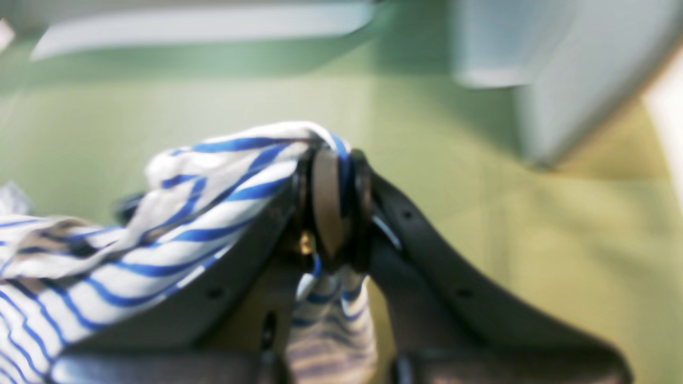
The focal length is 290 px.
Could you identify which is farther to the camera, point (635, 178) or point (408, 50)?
point (408, 50)

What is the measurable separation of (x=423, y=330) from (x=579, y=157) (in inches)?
11.92

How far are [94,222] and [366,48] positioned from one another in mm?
369

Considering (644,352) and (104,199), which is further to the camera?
(104,199)

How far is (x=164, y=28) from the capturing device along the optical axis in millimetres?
434

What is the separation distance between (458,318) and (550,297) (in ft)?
0.78

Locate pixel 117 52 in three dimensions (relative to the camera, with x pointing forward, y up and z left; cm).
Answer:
(42.1, 20.5, 32.8)

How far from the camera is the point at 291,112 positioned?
0.34 metres

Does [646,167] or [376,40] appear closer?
[646,167]

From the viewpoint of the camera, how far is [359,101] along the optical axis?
338mm

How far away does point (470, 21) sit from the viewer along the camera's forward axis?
1.229 feet

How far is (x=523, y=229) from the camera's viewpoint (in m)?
0.26

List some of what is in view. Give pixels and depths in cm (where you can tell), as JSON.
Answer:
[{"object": "t-shirt", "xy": [159, 234]}, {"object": "table", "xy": [480, 159], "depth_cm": 29.0}]

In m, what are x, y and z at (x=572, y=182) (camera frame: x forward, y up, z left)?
(0.267, 0.009, -0.212)

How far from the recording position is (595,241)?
243mm

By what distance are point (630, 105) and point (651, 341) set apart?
170 millimetres

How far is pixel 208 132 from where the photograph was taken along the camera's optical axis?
341mm

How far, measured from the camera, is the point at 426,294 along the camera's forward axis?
2.47 inches
